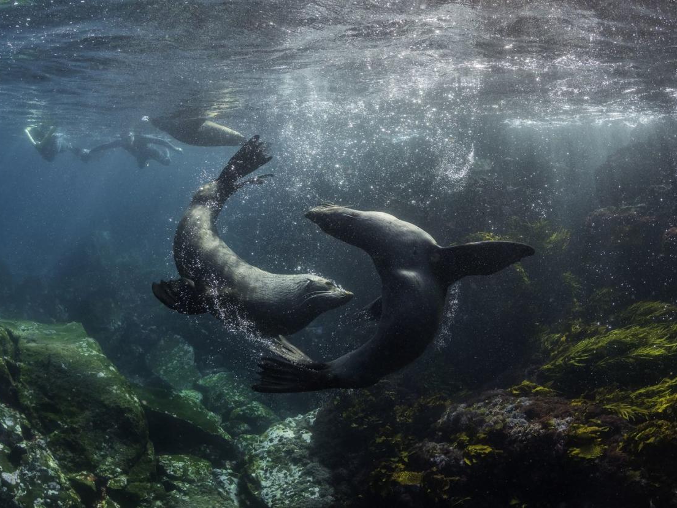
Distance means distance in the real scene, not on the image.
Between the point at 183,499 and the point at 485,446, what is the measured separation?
192 inches

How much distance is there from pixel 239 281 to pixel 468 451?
3.48 meters

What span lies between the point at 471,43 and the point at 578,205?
9.14 metres

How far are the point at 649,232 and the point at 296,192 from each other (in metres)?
14.0

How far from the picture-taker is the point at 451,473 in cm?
488

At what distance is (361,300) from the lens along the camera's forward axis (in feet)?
40.7

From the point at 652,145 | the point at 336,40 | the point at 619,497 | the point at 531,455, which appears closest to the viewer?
the point at 619,497

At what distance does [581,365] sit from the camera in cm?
613

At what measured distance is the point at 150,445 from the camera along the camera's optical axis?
7.08 m

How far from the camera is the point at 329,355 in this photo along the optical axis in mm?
12013

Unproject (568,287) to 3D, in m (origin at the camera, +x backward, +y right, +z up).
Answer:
(-9.78, 5.73, -0.83)

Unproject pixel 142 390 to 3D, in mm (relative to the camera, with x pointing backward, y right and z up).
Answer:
(-9136, -4481, -3123)

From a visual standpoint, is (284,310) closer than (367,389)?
Yes

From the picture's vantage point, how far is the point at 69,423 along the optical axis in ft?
21.6

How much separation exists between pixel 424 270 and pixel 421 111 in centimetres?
2097

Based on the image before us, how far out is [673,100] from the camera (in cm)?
1882

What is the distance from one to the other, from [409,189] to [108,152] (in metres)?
54.1

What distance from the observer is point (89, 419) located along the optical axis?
6.72m

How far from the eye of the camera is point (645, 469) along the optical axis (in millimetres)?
3767

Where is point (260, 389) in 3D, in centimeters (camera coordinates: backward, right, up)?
(-330, -65, -112)

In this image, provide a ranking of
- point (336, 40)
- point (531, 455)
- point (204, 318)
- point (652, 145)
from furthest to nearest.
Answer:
1. point (652, 145)
2. point (204, 318)
3. point (336, 40)
4. point (531, 455)

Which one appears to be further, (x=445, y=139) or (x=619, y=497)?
(x=445, y=139)

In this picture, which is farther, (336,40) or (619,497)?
(336,40)
